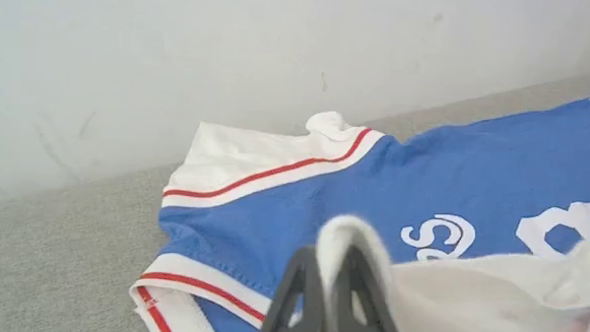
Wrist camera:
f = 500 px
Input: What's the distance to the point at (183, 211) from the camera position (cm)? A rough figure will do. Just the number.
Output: 32
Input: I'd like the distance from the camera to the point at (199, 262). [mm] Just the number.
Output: 271
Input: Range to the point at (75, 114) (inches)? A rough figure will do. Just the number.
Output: 18
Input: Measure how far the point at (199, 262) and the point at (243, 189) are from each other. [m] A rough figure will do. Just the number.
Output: 0.08
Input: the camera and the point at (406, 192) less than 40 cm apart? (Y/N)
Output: Y.
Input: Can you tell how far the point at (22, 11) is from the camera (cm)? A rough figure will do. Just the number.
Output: 41
